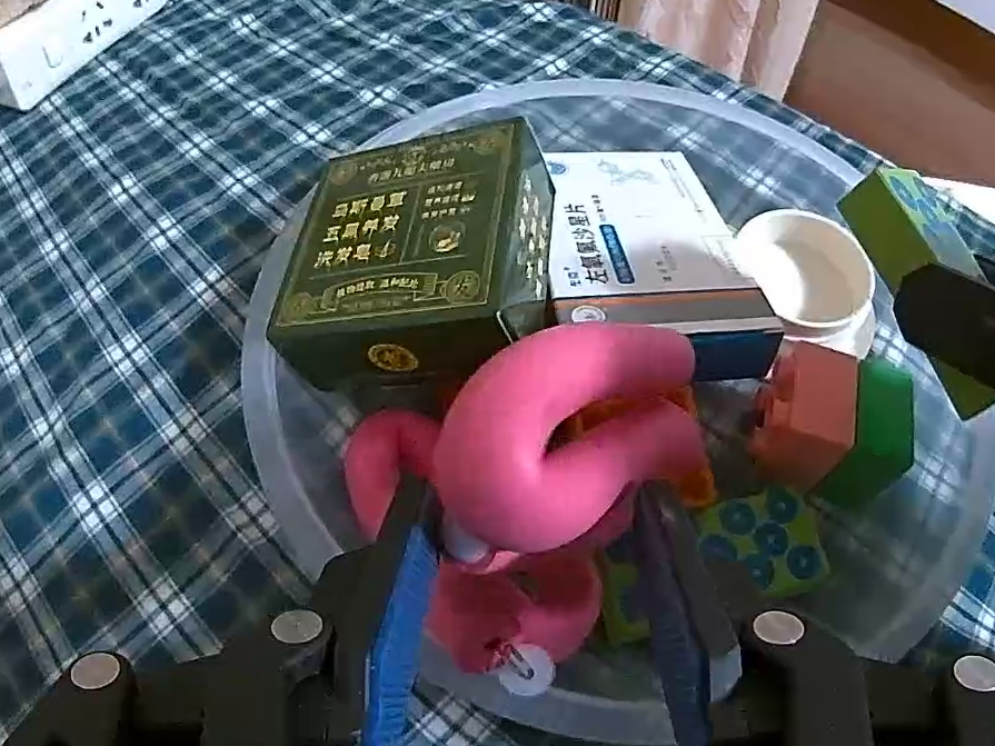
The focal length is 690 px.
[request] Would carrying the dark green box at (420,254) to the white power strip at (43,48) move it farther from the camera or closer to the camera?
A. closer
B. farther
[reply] B.
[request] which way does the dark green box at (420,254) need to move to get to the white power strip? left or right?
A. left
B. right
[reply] A.
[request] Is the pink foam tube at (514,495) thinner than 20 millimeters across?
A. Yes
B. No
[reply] B.
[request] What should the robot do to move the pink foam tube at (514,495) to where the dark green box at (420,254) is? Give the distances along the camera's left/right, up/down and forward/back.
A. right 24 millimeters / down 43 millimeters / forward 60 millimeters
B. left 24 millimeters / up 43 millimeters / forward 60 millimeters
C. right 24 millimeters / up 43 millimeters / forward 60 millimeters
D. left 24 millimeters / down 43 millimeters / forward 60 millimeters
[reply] B.
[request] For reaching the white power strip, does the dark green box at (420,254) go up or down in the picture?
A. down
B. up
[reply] B.
